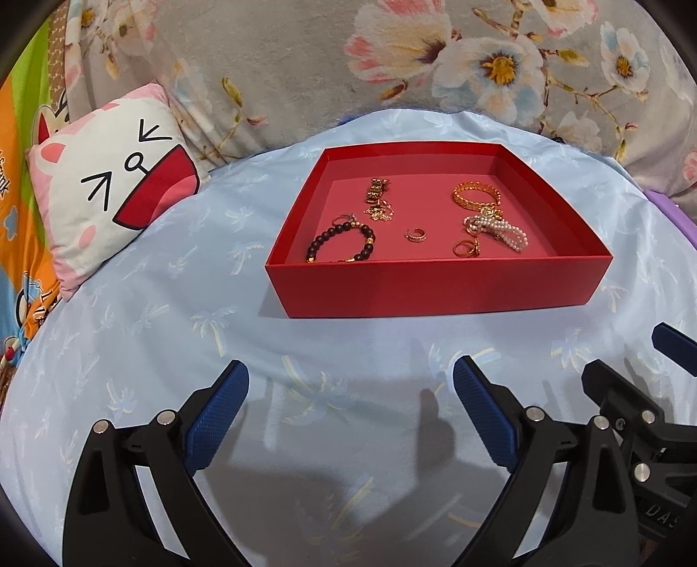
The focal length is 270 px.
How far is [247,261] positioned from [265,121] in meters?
0.34

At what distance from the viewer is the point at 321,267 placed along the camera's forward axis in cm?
14.9

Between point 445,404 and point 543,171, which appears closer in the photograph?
point 445,404

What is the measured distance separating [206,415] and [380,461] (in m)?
0.08

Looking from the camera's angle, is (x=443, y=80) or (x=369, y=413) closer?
(x=369, y=413)

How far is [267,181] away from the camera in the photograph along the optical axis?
0.36 meters

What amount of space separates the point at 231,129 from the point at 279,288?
0.45 m

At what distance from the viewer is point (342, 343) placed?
165 mm

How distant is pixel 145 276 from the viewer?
0.26 meters

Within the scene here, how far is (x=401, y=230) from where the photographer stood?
245 millimetres

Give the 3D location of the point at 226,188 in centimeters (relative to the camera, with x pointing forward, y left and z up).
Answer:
(36.4, 18.8, 14.6)

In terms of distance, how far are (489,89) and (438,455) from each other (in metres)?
0.51

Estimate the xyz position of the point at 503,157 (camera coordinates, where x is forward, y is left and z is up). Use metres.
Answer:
(0.278, -0.201, 0.163)

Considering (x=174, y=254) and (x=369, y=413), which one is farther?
(x=174, y=254)

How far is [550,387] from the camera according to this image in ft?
0.38

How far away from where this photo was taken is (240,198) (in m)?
0.34

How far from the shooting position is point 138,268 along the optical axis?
0.894 feet
